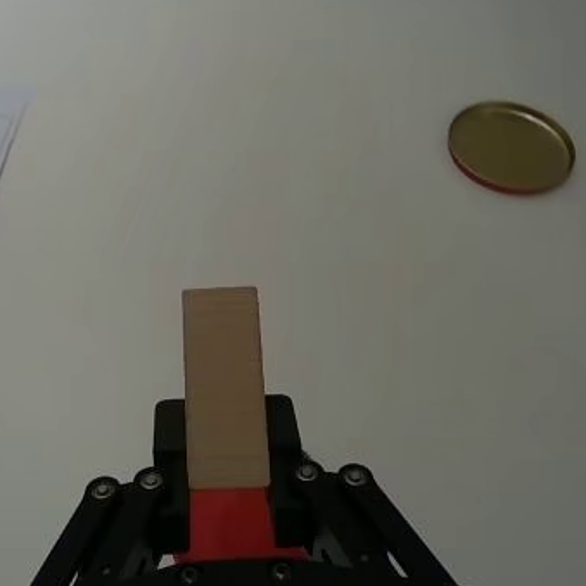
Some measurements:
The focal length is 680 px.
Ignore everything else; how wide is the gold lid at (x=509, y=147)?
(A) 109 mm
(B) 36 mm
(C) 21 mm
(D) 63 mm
D

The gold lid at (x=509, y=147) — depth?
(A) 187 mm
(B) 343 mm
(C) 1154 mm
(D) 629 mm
B

